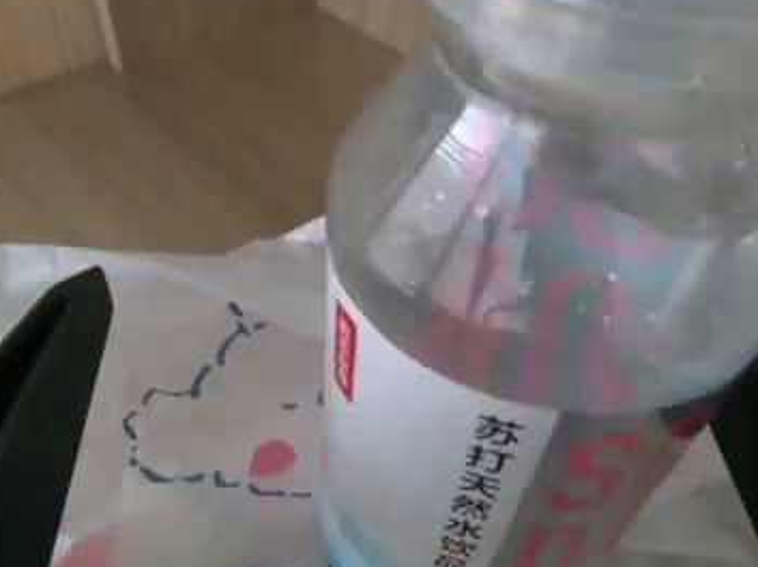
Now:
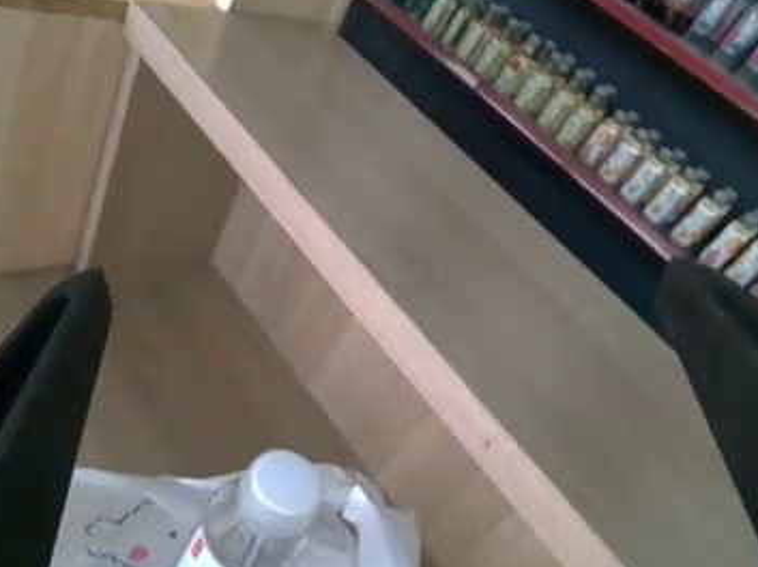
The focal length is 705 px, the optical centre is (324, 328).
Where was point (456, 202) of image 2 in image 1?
out of view
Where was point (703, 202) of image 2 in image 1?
out of view
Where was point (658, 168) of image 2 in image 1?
out of view
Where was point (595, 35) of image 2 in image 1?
out of view
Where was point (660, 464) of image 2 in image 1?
out of view
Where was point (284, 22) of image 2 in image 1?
out of view
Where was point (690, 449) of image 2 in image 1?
out of view
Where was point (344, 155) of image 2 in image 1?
out of view
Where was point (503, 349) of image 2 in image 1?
out of view
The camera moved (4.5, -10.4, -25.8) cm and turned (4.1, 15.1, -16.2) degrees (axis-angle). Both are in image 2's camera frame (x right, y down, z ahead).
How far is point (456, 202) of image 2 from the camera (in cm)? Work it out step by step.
Match in image 1: out of view, so can't triangulate
Depth ≈ 40.2 cm
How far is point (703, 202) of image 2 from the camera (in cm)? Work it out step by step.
Match in image 1: out of view, so can't triangulate
Depth ≈ 190.4 cm
